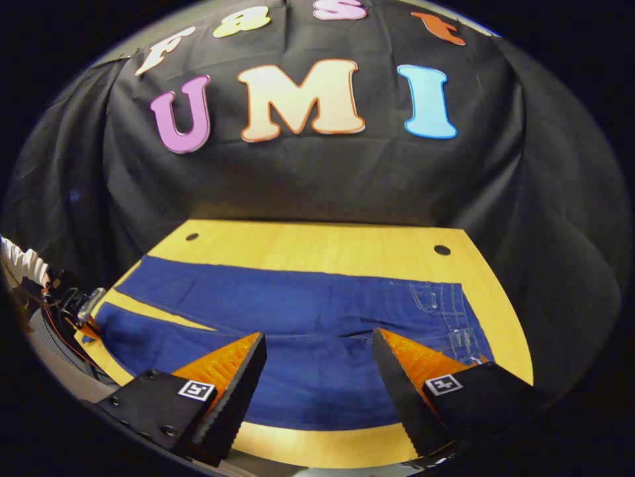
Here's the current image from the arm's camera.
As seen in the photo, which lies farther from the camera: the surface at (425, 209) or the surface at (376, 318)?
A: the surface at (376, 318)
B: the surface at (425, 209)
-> B: the surface at (425, 209)
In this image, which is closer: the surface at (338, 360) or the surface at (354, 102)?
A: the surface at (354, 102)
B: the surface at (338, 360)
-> B: the surface at (338, 360)
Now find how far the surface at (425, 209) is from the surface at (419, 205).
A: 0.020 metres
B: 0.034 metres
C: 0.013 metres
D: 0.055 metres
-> B: 0.034 metres
